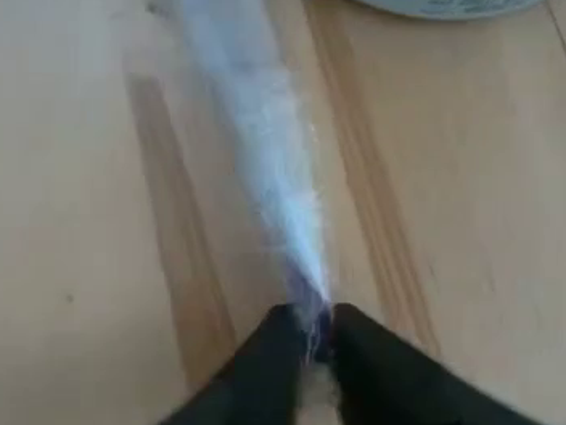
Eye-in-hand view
- camera-to-point (423, 358) distance (inches): 3.1
- point (492, 232) z distance from camera (inches): 4.3
- camera range to point (375, 71) (inches): 4.4
- point (298, 288) depth from viewpoint (inches): 4.1
- point (287, 182) to point (375, 71) straight line (inches): 1.2
- d(point (39, 18), point (492, 232)) (inches): 4.1
